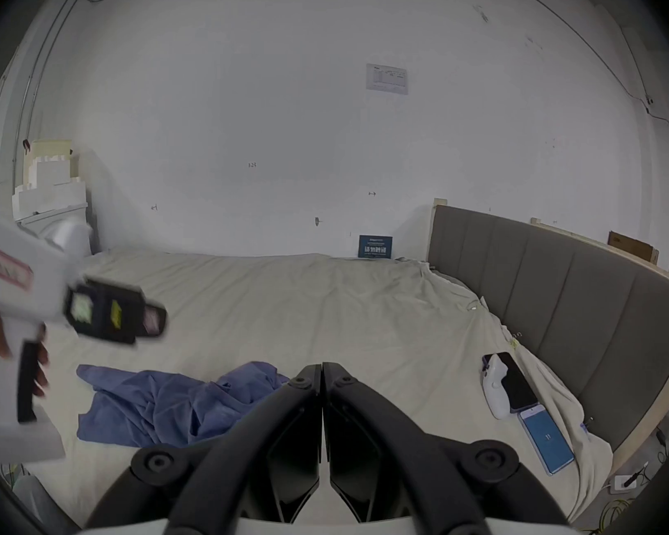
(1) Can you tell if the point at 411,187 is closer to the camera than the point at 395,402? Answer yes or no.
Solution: no
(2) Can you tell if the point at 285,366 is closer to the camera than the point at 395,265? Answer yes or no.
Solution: yes
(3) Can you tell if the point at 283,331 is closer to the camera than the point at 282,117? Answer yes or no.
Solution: yes
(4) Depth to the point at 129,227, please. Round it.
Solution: around 110 centimeters
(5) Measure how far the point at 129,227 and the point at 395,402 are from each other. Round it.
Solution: around 168 centimeters
